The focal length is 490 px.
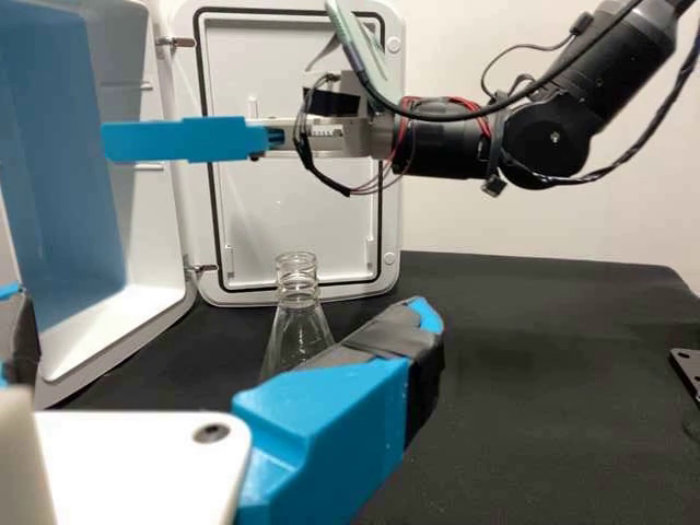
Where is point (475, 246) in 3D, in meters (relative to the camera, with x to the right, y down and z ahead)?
(0.209, -0.029, 0.801)

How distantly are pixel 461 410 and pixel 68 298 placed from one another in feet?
1.534

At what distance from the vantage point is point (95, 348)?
478mm

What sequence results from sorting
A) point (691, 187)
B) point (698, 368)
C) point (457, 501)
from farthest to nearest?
point (691, 187) → point (698, 368) → point (457, 501)

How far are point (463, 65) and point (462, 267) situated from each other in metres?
0.296

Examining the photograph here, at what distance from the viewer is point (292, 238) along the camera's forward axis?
24.35 inches

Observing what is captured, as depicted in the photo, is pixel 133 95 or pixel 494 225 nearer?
pixel 133 95

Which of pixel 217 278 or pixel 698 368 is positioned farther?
pixel 217 278

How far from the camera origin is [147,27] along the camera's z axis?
510 mm

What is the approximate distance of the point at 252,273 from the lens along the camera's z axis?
0.621 metres

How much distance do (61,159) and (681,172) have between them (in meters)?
0.817

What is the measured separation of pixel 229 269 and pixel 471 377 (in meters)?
0.319

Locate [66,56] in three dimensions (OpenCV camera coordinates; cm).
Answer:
(-29.9, -22.1, 52.7)

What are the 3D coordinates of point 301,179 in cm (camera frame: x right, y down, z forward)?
(-5.7, -10.3, 59.6)

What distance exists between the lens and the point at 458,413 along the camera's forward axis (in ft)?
1.367

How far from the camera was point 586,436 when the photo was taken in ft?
1.278

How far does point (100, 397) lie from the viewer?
1.466 feet

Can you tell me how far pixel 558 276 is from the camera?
719 mm

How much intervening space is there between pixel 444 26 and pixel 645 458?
590 mm

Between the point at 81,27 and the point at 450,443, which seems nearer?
the point at 450,443

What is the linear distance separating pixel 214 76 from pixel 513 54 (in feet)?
1.374

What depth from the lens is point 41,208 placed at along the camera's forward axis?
1.912ft

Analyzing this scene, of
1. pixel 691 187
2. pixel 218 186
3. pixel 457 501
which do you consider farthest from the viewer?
pixel 691 187
